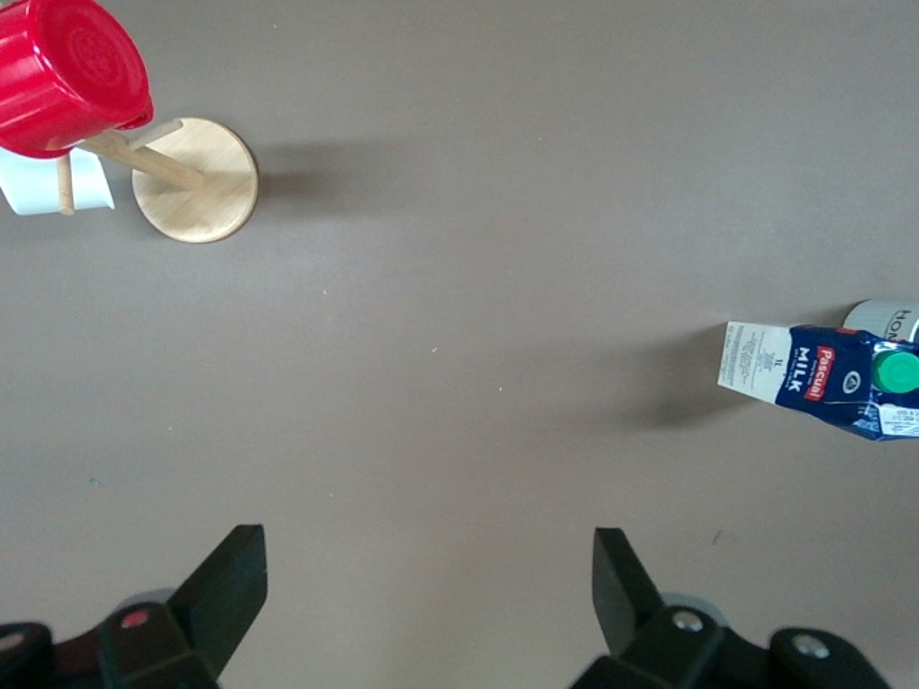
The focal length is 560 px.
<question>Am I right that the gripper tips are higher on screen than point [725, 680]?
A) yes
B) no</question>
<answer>A) yes</answer>
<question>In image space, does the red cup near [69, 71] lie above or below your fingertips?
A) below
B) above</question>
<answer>B) above</answer>
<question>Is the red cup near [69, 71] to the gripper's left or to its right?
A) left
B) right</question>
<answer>A) left</answer>
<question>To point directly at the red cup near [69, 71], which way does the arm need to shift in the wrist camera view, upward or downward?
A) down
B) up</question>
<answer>B) up</answer>
